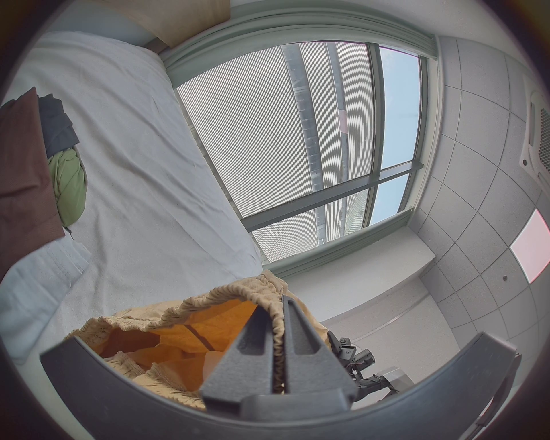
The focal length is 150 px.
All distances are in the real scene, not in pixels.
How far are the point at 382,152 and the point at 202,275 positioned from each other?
1.96 meters

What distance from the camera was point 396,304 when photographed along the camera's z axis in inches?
76.96

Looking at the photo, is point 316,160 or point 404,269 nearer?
point 316,160

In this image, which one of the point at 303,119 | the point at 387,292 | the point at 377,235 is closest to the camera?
the point at 303,119

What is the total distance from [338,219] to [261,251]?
1.07 metres

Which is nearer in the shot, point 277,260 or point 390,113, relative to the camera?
point 390,113

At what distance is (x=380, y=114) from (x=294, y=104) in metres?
0.90

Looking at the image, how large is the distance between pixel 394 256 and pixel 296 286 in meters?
1.67

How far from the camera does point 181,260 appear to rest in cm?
42.0

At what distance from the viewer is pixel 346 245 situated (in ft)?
6.61

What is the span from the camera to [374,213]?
6.597ft

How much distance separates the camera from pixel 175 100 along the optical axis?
0.63m

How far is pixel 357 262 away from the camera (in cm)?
207.3

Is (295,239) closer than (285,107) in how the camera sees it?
No

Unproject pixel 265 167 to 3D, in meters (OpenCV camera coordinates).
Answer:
(-0.081, -0.468, 1.281)

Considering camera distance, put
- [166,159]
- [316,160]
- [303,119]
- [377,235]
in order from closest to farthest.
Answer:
[166,159] < [303,119] < [316,160] < [377,235]

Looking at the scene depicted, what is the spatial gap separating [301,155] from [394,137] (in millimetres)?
1248

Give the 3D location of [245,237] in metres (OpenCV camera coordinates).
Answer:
(-0.266, 0.155, 1.353)

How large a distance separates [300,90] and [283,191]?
918 mm

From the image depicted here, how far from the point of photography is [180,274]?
0.39 m

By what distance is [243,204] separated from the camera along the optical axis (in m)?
1.47

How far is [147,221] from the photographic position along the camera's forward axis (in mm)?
327

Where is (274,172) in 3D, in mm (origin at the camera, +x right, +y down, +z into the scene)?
(-4, -437, 1336)
